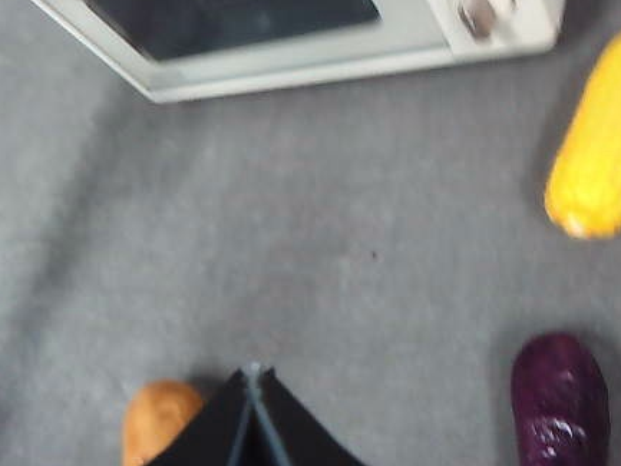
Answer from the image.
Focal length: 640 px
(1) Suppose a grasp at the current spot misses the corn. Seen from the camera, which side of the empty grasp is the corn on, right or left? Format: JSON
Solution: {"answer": "right"}
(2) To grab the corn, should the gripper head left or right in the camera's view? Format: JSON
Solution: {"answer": "right"}
